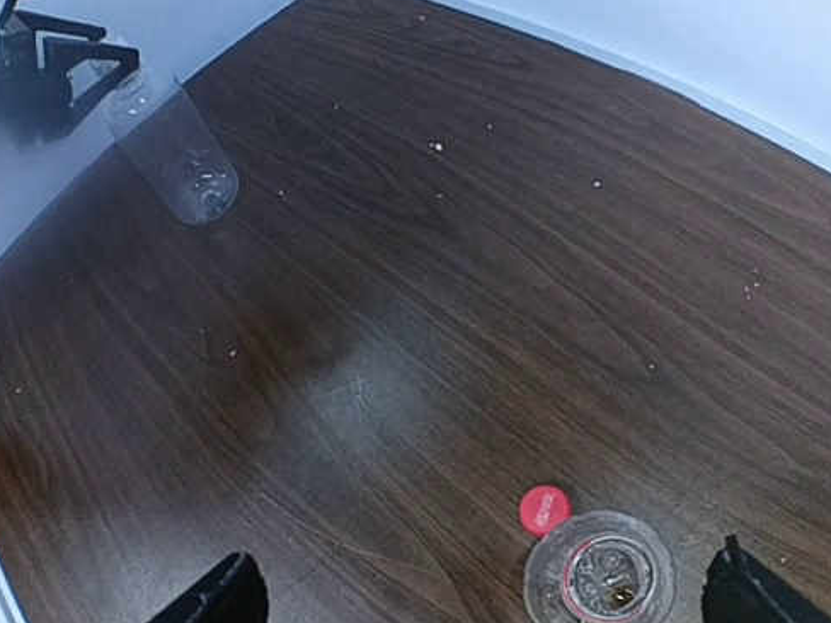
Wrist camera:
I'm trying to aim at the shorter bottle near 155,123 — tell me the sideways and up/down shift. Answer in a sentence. 245 mm to the left and 45 mm up should do it.
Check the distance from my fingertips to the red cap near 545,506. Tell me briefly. The gap is 229 mm.
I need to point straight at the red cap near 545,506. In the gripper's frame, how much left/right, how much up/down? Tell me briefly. Move 36 mm to the right and 151 mm down.
